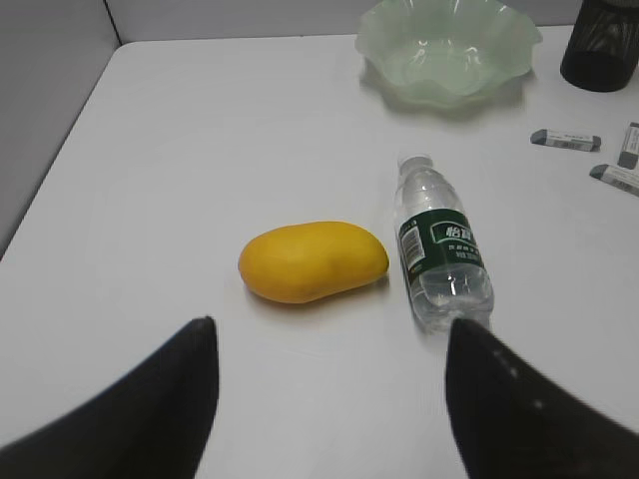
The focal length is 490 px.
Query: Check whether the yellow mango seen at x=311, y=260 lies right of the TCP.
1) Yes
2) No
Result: 2)
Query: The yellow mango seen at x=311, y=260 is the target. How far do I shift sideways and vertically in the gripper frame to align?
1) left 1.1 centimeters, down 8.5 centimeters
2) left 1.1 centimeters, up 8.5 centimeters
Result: 1)
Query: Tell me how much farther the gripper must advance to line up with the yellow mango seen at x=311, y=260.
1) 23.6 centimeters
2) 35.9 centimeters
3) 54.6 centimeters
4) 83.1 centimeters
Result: 1)
